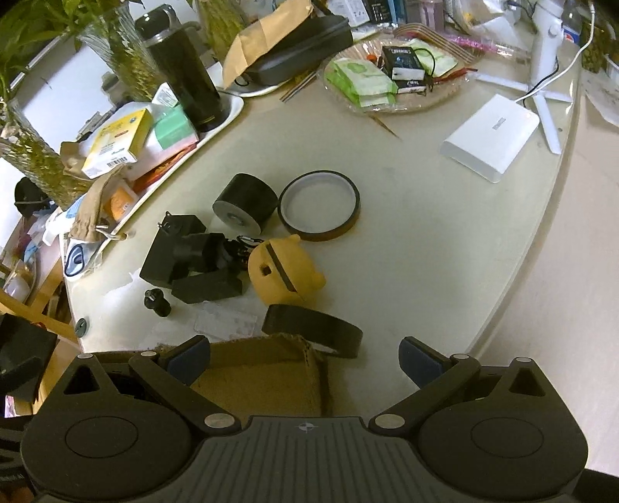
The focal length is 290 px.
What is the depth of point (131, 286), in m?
0.339
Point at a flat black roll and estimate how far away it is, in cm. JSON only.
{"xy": [313, 329], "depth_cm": 17.8}
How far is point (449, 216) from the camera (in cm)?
26.3
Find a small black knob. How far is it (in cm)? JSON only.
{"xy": [157, 302], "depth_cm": 27.8}
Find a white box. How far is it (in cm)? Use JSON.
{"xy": [491, 137], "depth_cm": 26.2}
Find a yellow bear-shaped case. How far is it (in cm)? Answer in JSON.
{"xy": [282, 271], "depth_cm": 23.8}
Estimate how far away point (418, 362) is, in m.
0.108
